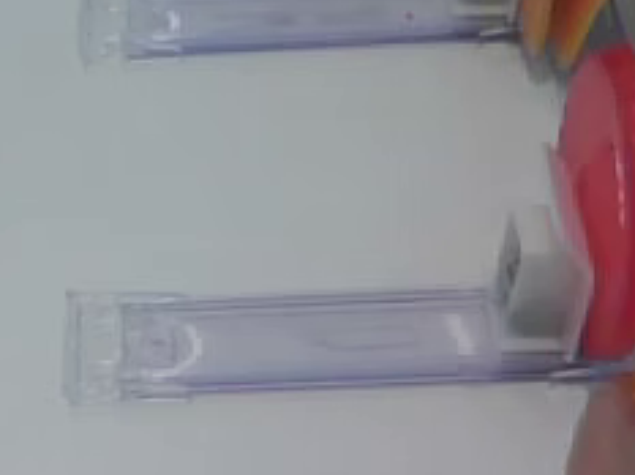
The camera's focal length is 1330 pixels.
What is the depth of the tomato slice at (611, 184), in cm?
34.2
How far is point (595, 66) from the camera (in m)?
0.35
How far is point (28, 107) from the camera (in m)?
0.46
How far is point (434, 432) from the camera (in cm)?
37.5
